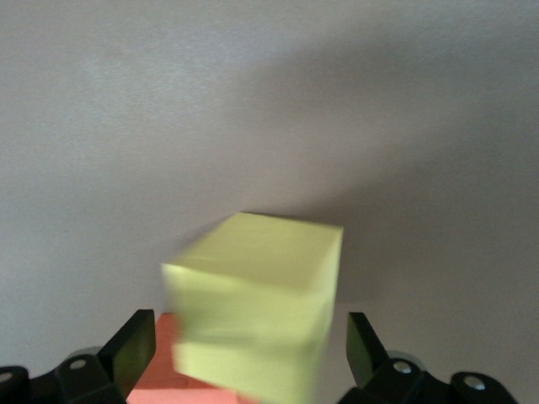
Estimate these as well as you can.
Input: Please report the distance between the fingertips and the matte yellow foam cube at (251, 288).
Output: Approximately 0.051 m
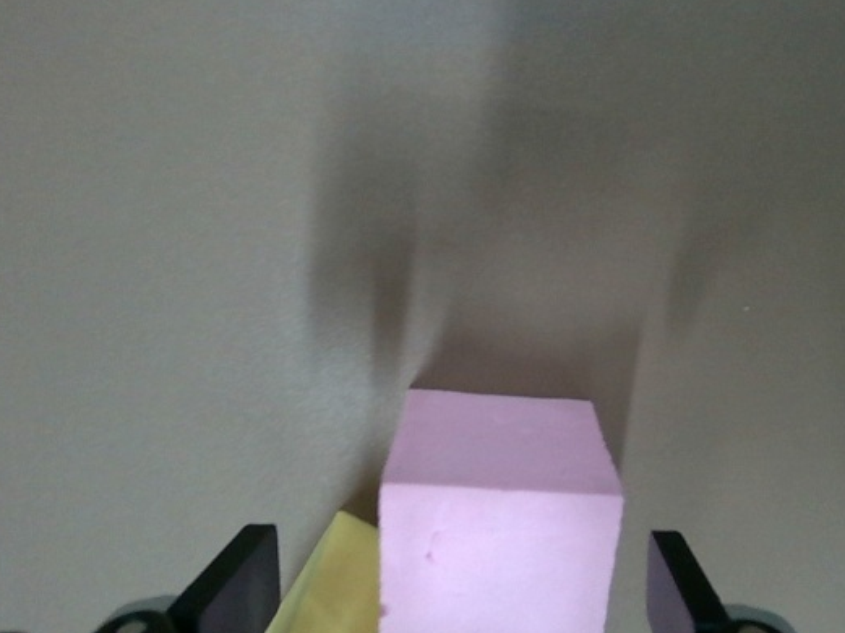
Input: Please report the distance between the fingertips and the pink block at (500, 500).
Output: Approximately 0.020 m
